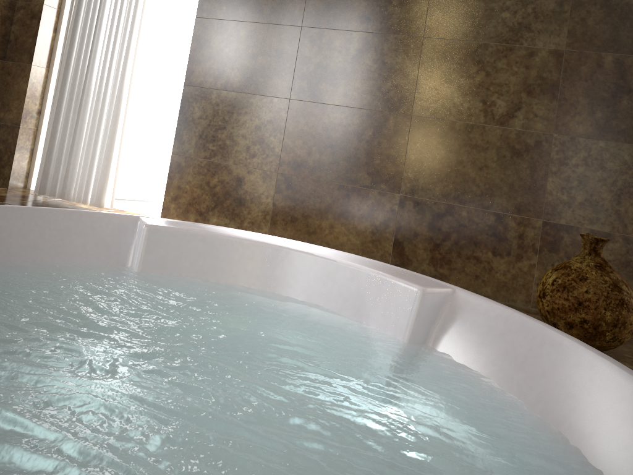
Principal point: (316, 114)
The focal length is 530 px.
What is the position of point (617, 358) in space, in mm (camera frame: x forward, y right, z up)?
(1267, 715, -578)

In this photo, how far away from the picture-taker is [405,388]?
102 cm

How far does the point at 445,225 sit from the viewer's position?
2298 mm

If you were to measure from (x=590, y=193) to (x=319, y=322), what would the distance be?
138 cm

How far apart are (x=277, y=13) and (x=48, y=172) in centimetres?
150

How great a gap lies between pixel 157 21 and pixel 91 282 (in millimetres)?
2506

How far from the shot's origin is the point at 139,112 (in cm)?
353

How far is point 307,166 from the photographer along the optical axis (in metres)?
2.51

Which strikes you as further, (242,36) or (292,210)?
(242,36)

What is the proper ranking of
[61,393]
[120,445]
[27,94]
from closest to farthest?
[120,445] → [61,393] → [27,94]

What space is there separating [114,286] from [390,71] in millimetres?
1517

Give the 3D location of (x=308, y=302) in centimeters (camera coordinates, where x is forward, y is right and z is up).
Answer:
(149, -2, -52)

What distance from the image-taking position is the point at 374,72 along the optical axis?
2.46 m

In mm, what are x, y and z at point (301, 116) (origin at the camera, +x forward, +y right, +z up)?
(2542, -69, -10)

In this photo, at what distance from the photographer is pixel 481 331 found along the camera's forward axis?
48.3 inches

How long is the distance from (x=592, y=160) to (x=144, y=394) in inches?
76.2

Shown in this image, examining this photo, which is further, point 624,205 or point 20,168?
point 20,168

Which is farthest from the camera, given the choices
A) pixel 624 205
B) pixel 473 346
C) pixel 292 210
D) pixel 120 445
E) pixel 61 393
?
pixel 292 210

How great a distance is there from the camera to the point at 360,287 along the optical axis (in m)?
1.43

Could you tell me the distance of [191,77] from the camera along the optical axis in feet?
8.99

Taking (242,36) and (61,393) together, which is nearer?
(61,393)

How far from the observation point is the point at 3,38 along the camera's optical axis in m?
3.08

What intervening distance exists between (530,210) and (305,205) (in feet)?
3.20
